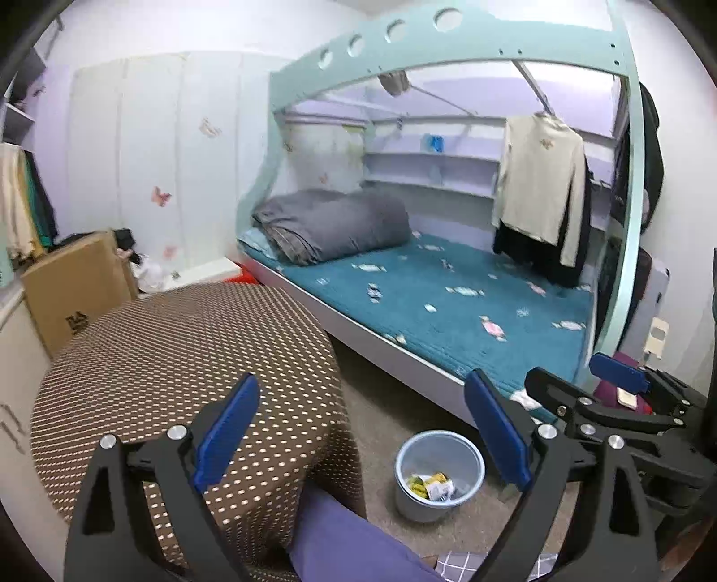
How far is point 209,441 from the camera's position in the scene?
70mm

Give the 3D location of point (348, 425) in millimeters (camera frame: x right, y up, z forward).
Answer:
(-16, -161, 324)

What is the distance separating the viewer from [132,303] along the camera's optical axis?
19.21 inches

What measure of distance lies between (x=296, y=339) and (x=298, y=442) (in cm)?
18.4

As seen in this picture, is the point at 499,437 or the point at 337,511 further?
the point at 337,511

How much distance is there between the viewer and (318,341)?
0.399m

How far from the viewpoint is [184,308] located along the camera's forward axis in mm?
475

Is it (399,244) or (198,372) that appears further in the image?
(399,244)

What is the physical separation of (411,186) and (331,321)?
1427 millimetres

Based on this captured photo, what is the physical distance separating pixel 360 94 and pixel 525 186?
5.590 feet

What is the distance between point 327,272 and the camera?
1.361 metres

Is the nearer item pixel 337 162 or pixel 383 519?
pixel 383 519

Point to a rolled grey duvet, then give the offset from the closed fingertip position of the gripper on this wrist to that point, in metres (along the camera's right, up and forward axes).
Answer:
(335, 224), offset (-0.142, 0.443, 1.340)

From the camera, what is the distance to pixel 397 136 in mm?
1946

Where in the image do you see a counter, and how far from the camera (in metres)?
(180, 357), 0.347 metres

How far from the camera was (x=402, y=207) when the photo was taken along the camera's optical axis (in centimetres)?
175.7

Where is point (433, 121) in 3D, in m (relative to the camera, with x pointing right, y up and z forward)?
(0.531, 1.322, 1.684)

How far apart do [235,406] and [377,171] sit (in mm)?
2404

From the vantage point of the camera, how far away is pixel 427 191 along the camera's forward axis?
1.943 meters

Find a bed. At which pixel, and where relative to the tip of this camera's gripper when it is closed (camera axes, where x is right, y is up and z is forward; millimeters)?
(448, 305), offset (350, 10, 944)
